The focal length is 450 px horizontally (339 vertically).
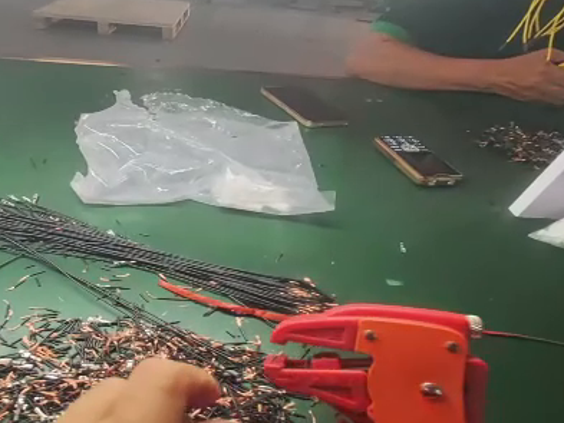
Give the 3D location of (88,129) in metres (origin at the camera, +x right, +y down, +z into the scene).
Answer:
(-0.205, -0.116, 0.454)

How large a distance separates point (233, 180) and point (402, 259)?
180mm

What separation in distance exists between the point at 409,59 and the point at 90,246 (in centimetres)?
69.2

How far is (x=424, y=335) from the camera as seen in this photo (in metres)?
0.165

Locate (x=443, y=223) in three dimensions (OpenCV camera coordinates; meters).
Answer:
(0.155, 0.017, 0.490)

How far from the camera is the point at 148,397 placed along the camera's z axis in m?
0.119

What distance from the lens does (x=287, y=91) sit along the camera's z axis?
796 mm

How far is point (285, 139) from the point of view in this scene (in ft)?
1.891

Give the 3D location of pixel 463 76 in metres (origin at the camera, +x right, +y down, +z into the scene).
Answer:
(0.267, -0.274, 0.770)

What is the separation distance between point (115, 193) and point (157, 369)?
31.8cm

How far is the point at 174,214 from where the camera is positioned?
0.426m

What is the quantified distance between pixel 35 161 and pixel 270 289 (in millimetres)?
325

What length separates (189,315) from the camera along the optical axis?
0.318 metres

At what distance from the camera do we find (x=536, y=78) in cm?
71.1

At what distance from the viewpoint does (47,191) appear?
42.0 cm

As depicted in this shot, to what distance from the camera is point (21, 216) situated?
0.371 metres
